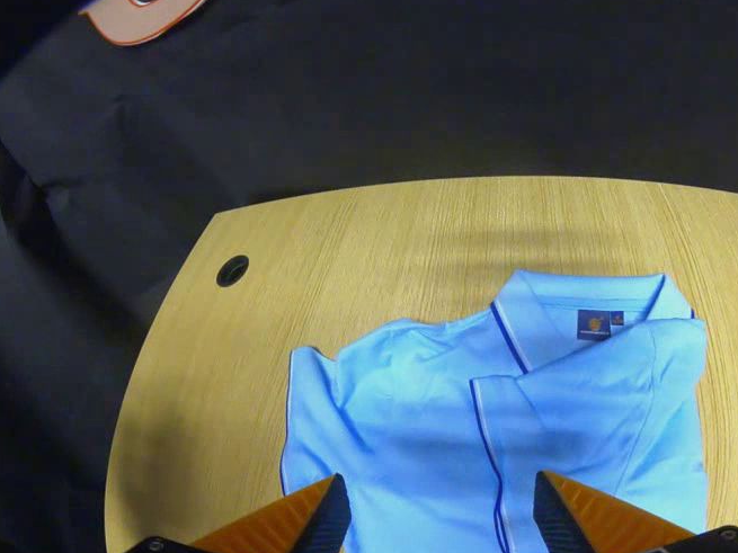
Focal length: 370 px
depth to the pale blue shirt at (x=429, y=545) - 182 mm
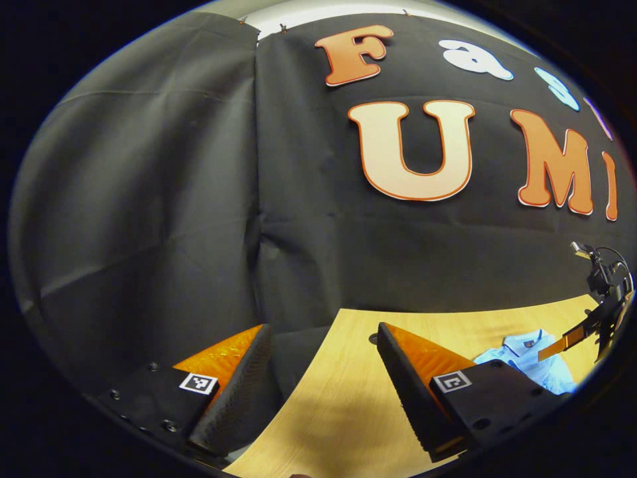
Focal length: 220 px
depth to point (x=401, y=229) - 534 mm
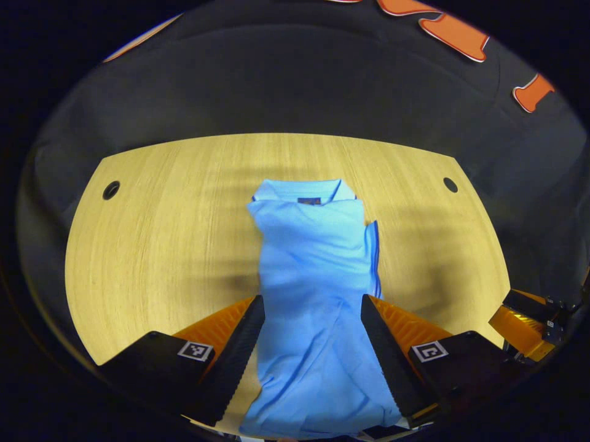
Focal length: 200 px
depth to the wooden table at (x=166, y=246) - 284 mm
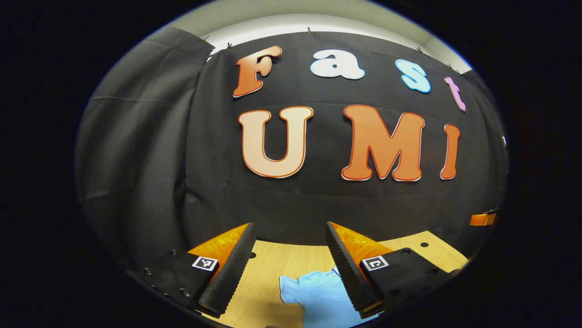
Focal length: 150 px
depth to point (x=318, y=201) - 554 mm
